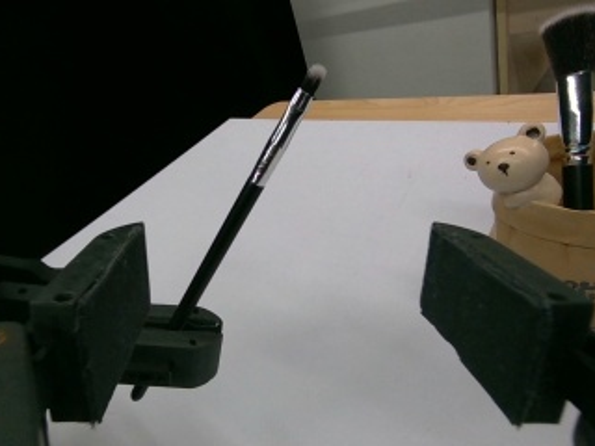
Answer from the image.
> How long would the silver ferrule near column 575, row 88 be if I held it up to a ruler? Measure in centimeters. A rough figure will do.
4
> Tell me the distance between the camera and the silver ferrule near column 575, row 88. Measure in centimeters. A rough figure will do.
20
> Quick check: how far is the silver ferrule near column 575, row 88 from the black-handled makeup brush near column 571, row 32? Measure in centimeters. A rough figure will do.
3
